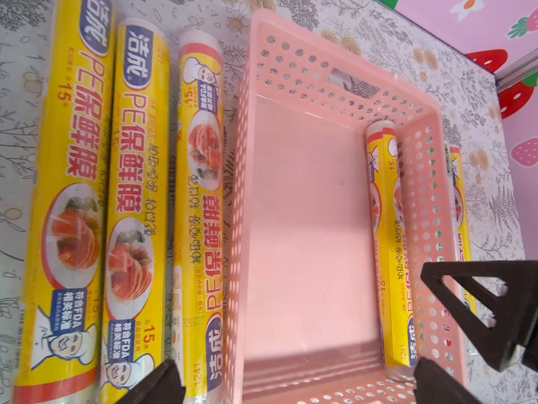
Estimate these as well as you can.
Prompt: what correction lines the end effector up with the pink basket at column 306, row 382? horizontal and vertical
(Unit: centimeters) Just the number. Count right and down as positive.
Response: (+0.5, +16.6)

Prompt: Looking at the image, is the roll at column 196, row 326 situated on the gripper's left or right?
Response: left

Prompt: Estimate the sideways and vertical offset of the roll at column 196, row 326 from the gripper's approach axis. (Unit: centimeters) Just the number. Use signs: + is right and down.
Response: (-8.1, +6.1)

